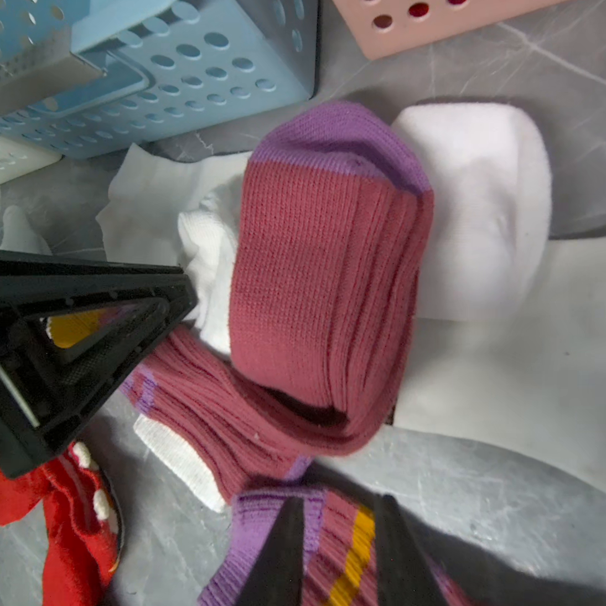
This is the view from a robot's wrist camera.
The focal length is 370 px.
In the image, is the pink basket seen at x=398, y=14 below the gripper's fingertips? Nope.
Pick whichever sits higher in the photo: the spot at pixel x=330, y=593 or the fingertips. The fingertips.
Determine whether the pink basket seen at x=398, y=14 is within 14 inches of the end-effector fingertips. Yep.
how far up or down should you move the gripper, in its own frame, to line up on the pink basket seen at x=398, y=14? 4.6 inches up.
